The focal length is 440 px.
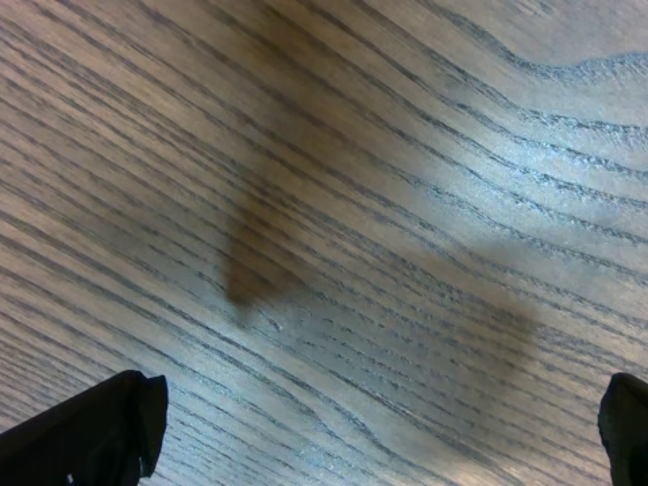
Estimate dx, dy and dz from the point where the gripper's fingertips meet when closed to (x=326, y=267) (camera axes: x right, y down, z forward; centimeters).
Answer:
(-0.8, -2.7, 2.7)

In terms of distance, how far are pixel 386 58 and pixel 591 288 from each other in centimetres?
8.3

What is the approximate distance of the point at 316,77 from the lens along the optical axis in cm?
11.1

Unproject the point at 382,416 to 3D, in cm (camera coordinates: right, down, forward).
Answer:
(1.8, 5.2, 13.0)

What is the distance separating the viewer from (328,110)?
112 mm

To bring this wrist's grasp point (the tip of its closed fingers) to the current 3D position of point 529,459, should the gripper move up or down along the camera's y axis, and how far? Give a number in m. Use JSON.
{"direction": "down", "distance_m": 0.033}

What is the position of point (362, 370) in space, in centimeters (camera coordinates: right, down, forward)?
(1.1, 3.7, 12.7)

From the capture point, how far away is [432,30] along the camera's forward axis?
0.344 feet

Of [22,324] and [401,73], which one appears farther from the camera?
[22,324]

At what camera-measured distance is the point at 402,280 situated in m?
0.120

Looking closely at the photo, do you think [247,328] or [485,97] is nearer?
[485,97]

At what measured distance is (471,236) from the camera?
0.377 feet

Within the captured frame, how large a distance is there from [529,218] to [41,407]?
0.508ft

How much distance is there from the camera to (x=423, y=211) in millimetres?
115

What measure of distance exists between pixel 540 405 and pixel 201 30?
138 mm

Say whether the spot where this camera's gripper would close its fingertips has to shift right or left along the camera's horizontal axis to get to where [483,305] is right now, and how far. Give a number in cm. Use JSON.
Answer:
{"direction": "right", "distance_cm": 3.6}

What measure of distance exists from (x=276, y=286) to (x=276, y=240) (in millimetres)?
13

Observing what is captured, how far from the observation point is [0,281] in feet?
0.437

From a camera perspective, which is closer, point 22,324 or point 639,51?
point 639,51

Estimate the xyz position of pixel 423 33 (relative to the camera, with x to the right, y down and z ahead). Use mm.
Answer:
(24, -51, 105)

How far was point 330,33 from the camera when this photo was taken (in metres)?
0.108

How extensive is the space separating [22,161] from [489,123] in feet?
0.405

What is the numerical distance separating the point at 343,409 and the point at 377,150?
0.250 ft

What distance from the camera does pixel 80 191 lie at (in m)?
0.124

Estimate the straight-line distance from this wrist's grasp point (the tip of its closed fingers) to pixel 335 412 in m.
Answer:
0.040
